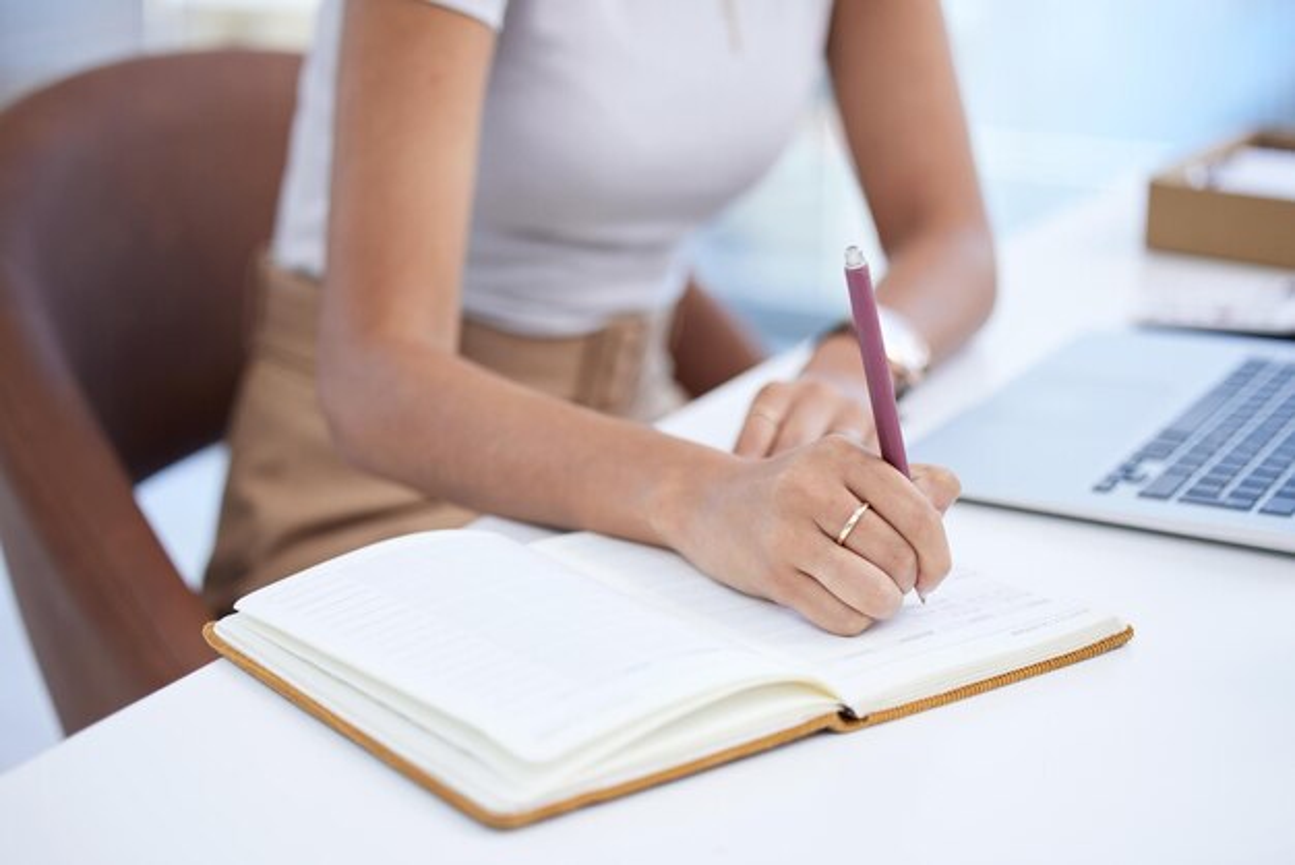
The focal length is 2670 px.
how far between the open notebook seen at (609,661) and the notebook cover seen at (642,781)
0.055 meters.
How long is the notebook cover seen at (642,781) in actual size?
0.326 meters.
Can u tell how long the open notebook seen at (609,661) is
0.339 meters.
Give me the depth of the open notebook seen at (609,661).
0.970 meters.
